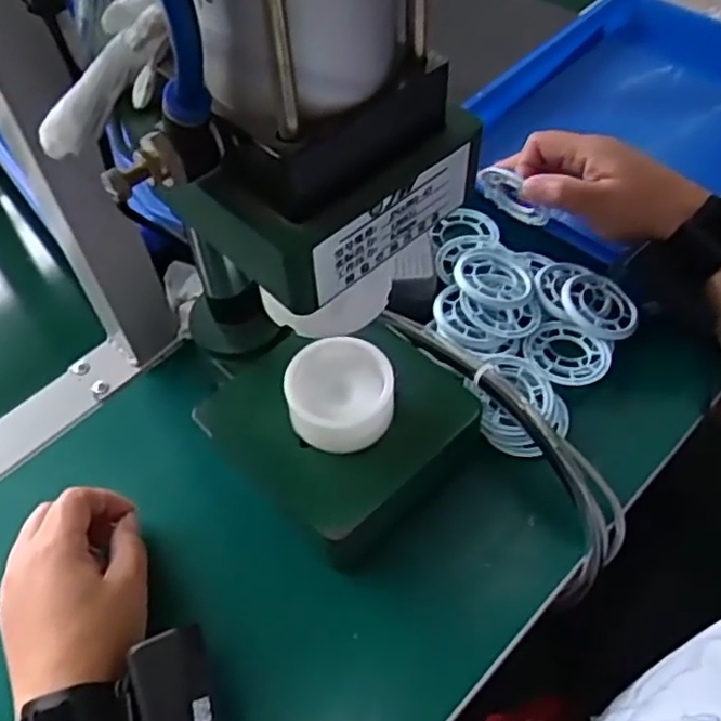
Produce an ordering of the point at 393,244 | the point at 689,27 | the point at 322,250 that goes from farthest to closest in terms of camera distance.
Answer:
the point at 689,27, the point at 393,244, the point at 322,250

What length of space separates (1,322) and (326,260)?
716 mm

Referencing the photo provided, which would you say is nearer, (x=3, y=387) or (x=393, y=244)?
(x=393, y=244)

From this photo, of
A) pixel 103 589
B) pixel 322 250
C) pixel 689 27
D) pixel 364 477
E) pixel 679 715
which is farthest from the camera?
pixel 689 27

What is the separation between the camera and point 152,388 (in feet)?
1.657

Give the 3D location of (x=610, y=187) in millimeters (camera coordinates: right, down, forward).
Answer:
(162, -112, 477)

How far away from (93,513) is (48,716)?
11.9cm

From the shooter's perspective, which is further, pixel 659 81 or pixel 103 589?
pixel 659 81

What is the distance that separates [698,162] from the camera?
832mm

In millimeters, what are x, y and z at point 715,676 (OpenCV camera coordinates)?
(157, 140, 324)

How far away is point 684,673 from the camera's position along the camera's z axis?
34.0 centimetres

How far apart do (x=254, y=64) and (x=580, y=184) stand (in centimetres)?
31.4

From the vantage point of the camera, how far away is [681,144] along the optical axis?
0.826 m

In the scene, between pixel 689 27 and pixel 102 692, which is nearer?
pixel 102 692

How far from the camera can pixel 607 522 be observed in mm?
438

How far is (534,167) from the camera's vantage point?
501 millimetres

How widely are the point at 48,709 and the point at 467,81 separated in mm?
816

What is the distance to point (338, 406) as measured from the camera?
0.421 metres

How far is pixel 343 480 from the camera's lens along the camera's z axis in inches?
16.20

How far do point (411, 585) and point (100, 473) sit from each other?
0.214 m

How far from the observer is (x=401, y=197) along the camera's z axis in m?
0.258

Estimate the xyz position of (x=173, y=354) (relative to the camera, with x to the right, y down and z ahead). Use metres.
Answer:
(-0.132, -0.004, 0.520)

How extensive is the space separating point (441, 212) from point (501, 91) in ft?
1.435
